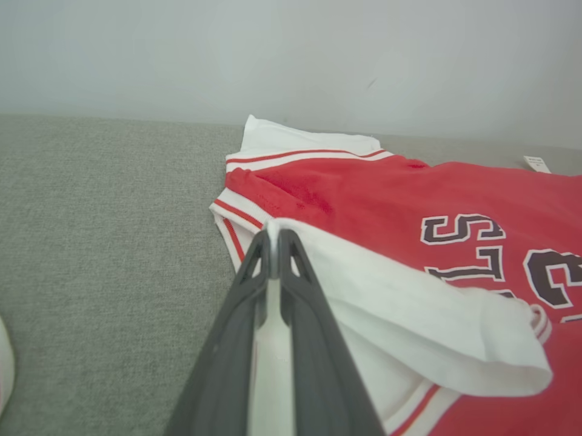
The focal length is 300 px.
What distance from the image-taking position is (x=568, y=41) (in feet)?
1.53

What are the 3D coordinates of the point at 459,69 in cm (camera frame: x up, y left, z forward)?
(22.4, -25.5, 46.1)

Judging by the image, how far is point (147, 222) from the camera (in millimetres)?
181

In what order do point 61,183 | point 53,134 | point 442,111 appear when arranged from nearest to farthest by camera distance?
point 61,183
point 53,134
point 442,111

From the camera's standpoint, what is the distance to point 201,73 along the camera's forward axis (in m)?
0.38

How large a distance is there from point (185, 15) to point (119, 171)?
0.23 metres

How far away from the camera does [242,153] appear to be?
25.2 centimetres

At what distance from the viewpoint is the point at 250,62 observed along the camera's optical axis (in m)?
0.38

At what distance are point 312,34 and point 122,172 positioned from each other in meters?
0.30

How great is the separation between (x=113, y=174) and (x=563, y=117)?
0.78 m

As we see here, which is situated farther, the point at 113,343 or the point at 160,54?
the point at 160,54

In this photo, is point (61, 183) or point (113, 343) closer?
point (113, 343)

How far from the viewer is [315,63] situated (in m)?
0.40

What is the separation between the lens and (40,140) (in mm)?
220

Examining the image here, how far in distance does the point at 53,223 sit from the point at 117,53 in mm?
268

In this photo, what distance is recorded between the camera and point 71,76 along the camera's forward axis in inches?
13.32

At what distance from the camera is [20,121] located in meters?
0.24

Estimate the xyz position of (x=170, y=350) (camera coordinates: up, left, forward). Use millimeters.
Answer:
(-64, 58, 134)

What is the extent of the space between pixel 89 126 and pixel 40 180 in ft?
0.27

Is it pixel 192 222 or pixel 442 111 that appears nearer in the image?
pixel 192 222

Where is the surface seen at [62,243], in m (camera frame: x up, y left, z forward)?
(-0.015, 0.131, 0.157)

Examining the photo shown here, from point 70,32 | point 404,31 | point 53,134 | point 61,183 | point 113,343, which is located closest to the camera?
point 113,343

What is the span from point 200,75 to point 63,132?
19.6cm
